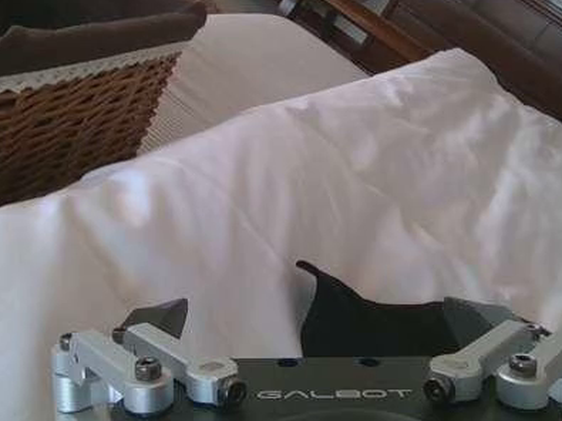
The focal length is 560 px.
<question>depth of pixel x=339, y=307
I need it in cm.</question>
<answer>34.6 cm</answer>
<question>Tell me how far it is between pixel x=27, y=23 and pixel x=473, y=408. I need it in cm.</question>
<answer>65.6 cm</answer>
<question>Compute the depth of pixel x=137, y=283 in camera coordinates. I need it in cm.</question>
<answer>27.2 cm</answer>
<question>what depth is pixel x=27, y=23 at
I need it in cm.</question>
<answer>63.0 cm</answer>
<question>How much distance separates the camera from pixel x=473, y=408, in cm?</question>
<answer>12.7 cm</answer>
